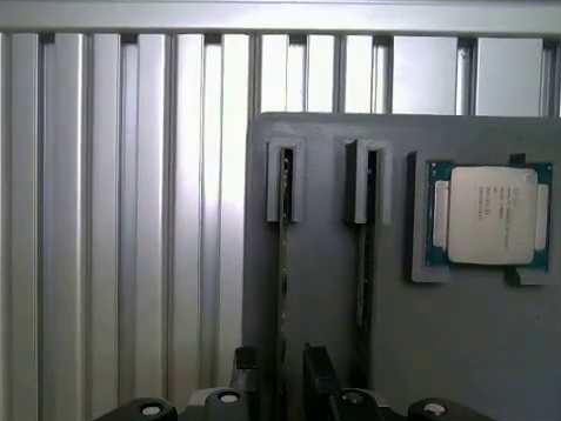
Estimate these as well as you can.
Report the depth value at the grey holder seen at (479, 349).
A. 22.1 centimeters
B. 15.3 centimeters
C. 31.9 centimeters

A.

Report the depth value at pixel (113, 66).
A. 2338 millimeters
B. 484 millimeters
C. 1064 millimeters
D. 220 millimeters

D.

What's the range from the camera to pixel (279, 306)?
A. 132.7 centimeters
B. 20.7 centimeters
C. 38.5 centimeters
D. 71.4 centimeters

B.

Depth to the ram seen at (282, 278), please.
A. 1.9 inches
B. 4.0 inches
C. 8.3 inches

C.

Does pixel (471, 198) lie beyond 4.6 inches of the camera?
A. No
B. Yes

B.

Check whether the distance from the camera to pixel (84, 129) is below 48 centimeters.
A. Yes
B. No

A.

